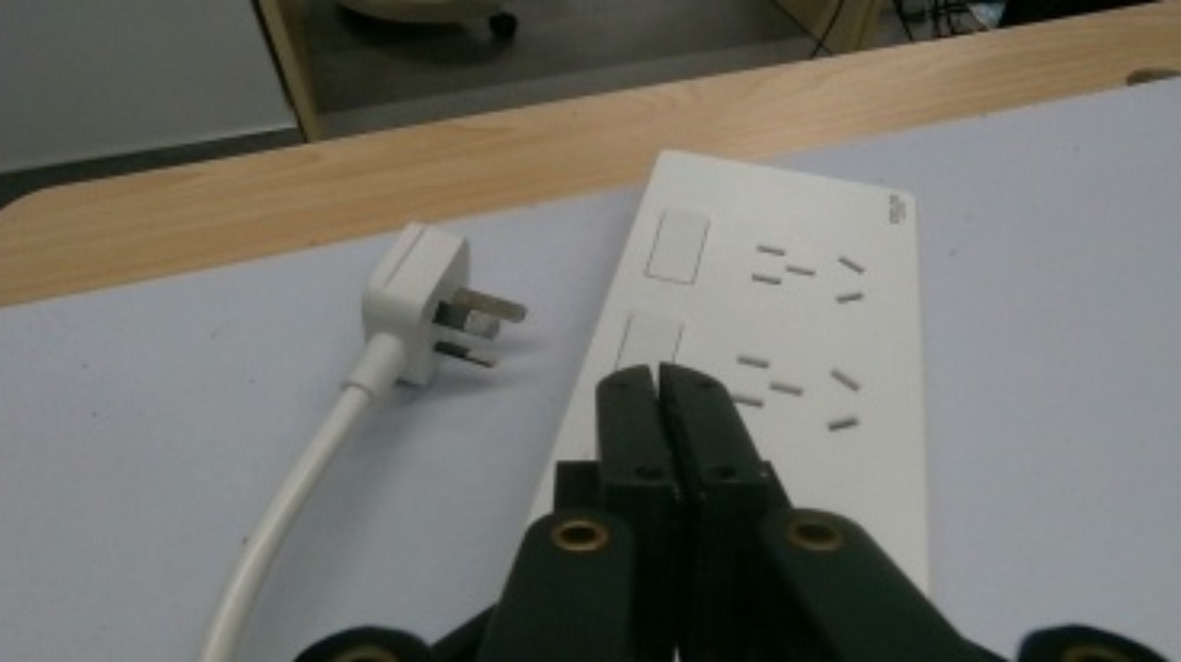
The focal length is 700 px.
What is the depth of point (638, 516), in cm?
7.8
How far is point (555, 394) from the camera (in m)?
0.201
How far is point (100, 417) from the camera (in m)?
0.192
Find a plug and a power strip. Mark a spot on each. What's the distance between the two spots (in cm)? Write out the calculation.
Plug: pixel (424, 311), depth ≈ 17.9 cm
Power strip: pixel (763, 289), depth ≈ 19.5 cm
Difference across the image ≈ 9.2 cm
Depth difference = 19.5 - 17.9 = 1.6 cm
Total distance = sqrt(difference across the image^2 + depth difference^2) = sqrt(9.2^2 + 1.6^2) = 9.3 cm
